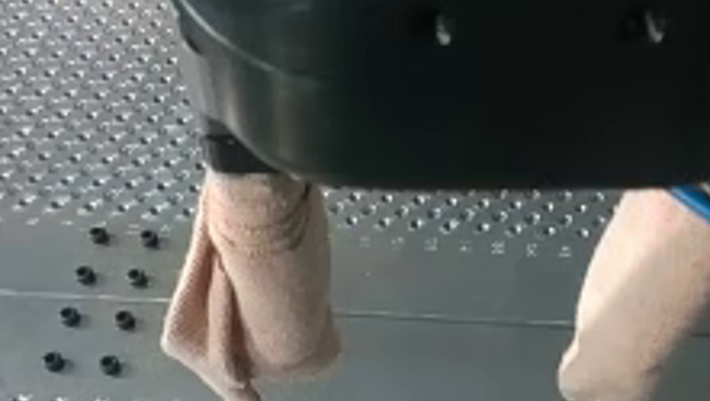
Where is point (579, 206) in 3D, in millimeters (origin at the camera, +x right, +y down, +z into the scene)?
(138, 4, 595)

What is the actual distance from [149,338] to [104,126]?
0.180m

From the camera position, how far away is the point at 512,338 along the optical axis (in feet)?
1.737

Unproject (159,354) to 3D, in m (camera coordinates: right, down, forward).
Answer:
(-0.106, 0.084, 0.529)

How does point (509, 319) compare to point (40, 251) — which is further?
point (40, 251)

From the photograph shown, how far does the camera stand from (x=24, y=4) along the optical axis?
29.48 inches

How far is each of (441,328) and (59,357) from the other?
207 millimetres

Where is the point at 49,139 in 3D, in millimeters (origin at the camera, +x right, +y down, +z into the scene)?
(-197, -39, 650)

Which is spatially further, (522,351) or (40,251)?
(40,251)

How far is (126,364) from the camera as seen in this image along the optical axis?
1.728 ft

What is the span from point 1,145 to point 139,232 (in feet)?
0.408

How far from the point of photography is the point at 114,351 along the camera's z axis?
1.747 ft

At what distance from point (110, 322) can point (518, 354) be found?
0.226m

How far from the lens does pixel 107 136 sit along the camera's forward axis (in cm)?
65.0

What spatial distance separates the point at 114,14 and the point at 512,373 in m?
0.413

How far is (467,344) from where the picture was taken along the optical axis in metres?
0.527

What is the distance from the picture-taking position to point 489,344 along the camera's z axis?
52.6 cm

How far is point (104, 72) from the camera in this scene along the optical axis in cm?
69.4

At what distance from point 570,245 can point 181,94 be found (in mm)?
283

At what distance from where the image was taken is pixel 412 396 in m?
0.506
